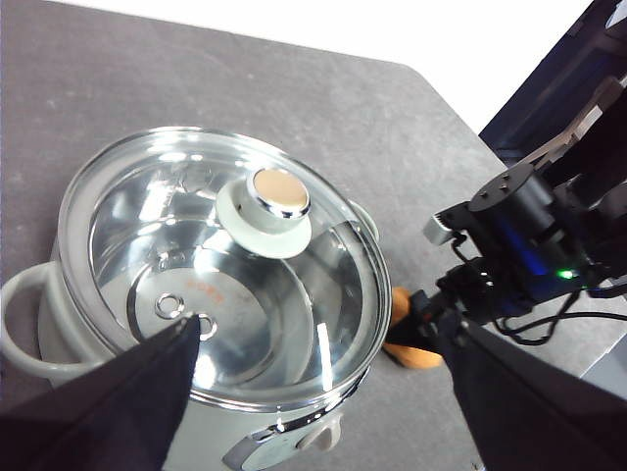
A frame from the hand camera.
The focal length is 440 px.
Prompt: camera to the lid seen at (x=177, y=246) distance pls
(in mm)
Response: ~400 millimetres

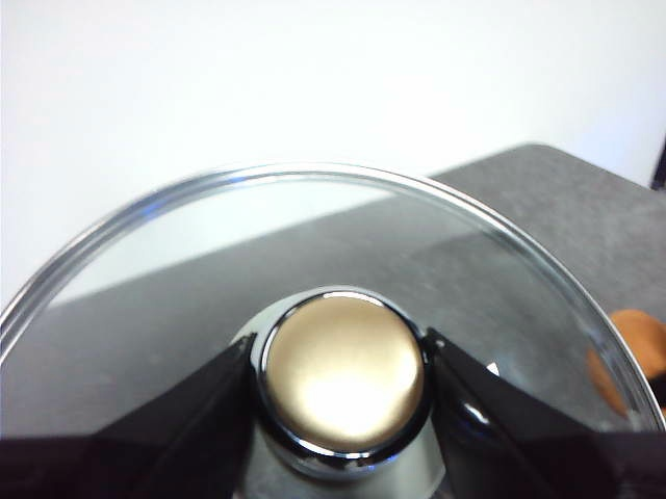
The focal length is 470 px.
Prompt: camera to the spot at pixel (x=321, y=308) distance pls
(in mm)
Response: ~111 millimetres

